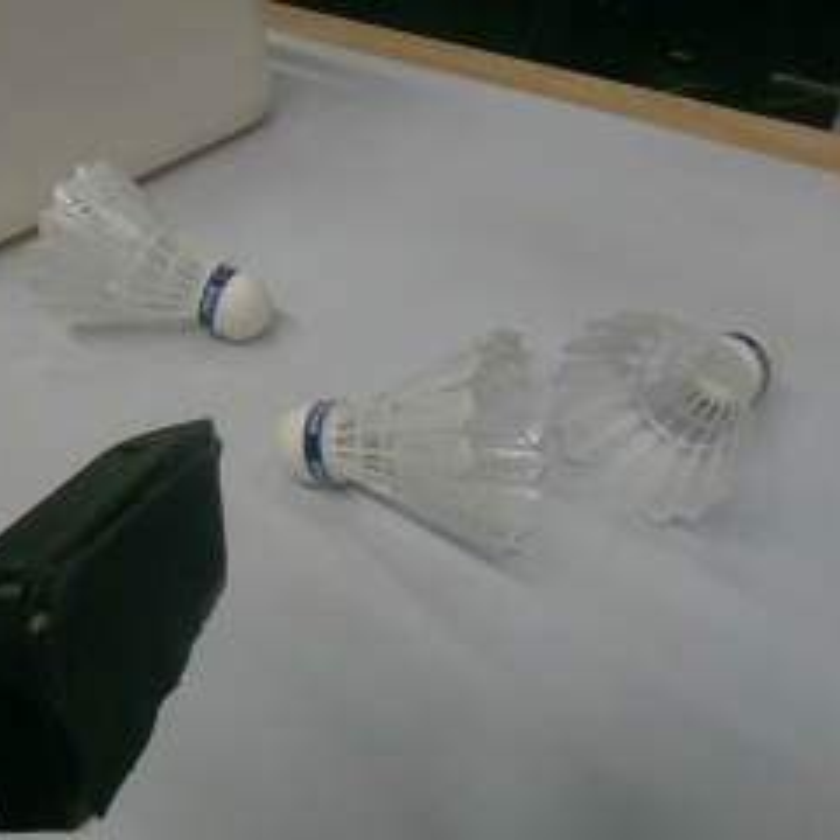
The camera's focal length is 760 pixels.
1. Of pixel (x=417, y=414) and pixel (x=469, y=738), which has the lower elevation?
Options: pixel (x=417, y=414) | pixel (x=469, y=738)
pixel (x=469, y=738)
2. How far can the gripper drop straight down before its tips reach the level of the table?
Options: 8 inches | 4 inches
4 inches
